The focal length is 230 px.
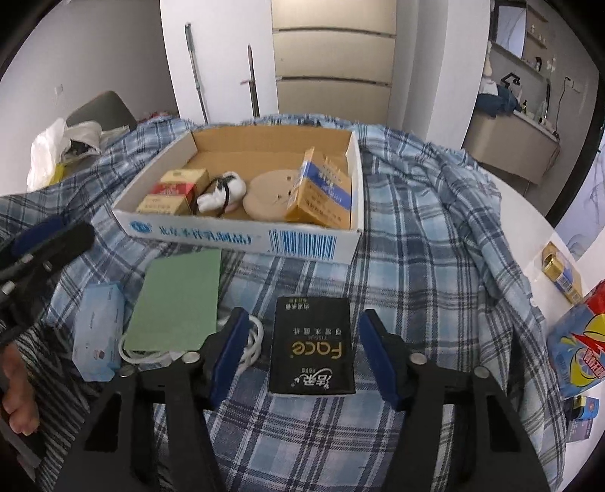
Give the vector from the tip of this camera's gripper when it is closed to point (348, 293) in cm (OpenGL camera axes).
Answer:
(3.4, 0.6, -4.2)

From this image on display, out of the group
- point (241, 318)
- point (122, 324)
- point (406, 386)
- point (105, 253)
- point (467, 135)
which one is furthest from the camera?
point (467, 135)

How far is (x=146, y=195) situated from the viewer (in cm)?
22.5

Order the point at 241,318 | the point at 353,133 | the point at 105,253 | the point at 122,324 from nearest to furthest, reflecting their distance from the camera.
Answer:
the point at 241,318, the point at 122,324, the point at 105,253, the point at 353,133

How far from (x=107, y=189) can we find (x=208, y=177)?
0.597 feet

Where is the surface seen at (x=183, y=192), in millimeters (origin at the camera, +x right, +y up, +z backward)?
(-121, 61, -211)

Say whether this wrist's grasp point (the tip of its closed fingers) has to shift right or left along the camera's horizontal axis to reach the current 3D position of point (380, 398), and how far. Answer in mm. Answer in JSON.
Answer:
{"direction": "right", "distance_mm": 48}

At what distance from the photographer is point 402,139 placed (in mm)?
280

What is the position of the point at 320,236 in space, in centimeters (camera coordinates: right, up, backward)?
(1.3, 1.1, -16.2)

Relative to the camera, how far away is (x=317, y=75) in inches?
31.53

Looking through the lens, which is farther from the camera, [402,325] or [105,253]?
[105,253]

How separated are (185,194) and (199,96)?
65.54 inches

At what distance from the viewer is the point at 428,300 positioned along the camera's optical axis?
155 mm

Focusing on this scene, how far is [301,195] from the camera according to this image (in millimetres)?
166

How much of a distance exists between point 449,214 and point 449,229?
20mm

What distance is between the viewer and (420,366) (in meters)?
0.069

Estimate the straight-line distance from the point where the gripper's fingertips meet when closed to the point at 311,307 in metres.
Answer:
0.012

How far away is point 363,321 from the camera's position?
4.13 inches

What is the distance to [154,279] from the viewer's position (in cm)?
16.2

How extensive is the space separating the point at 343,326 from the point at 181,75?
1907 millimetres

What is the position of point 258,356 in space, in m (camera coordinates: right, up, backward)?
(-0.029, -0.068, -0.141)

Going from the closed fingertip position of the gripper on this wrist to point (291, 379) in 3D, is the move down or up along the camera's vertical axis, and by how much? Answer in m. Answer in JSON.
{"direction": "down", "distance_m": 0.032}

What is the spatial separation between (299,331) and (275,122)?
0.312 meters

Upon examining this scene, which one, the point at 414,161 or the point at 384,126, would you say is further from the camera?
the point at 384,126

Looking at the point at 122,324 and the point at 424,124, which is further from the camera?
the point at 424,124

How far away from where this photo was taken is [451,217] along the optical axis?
0.670 ft

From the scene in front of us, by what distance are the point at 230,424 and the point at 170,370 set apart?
8.1 cm
